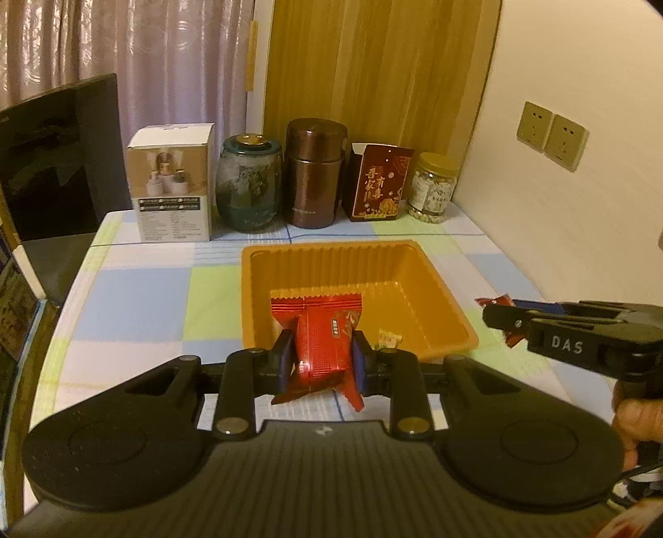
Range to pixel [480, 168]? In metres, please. The camera is 0.667 m from pixel [480, 168].
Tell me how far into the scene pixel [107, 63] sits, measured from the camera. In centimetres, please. It's about 90.2 cm away.
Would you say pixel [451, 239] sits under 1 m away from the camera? yes
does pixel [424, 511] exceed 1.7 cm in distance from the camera yes
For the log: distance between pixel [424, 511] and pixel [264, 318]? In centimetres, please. I'd say 37.0 cm.
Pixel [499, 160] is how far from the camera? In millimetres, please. Looks like 602 mm.
